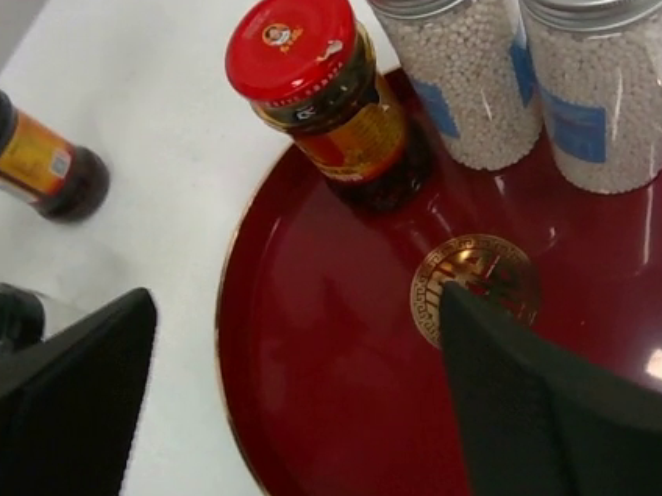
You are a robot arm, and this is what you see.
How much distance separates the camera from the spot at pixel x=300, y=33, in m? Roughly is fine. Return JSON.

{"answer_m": 0.27}

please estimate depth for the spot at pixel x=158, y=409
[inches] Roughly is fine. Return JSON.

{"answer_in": 16}

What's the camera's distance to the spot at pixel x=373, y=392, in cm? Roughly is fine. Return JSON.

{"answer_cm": 34}

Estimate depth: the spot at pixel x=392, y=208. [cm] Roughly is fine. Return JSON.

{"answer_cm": 37}

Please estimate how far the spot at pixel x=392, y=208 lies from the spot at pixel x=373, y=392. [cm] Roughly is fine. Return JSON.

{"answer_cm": 11}

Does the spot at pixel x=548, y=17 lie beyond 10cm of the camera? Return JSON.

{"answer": true}

